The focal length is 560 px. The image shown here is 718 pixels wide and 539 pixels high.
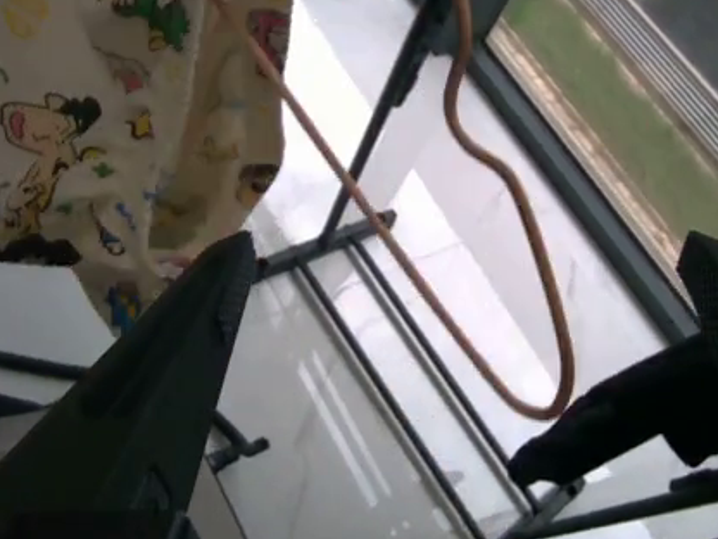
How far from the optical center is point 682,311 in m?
1.167

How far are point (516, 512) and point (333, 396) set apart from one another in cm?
37.2

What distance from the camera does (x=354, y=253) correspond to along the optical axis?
1100 millimetres

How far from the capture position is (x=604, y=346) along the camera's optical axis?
111.1cm

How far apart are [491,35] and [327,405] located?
39.83 inches

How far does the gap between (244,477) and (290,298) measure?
31.0 centimetres

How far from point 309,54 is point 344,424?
79.7 cm

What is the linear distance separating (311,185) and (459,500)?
0.637m

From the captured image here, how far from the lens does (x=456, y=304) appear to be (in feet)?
3.590

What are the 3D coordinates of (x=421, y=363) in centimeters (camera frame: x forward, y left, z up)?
(102.5, -11.8, -17.2)

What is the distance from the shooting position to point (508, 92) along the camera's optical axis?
1.344 metres

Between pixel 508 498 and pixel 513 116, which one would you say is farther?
pixel 513 116

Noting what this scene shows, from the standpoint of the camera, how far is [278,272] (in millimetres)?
1038

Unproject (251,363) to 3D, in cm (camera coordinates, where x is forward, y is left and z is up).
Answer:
(96.7, 17.7, -15.7)

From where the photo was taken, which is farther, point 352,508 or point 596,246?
point 596,246

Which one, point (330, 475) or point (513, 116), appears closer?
point (330, 475)

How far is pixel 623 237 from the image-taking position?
1.221 metres

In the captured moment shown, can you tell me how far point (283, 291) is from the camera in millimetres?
1034

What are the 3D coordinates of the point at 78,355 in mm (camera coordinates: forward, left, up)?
(920, 432, -132)

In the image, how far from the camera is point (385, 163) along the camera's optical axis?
3.941 feet

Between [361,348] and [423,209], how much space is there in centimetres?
34.1
